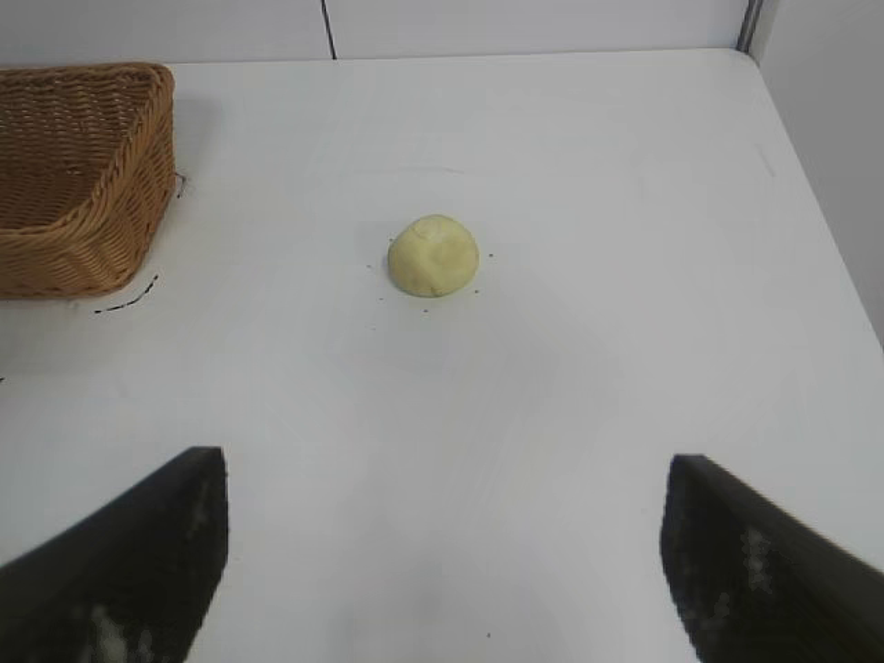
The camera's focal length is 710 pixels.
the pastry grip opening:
6.4 cm.
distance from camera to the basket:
57.7 cm.
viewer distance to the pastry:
46.8 cm.
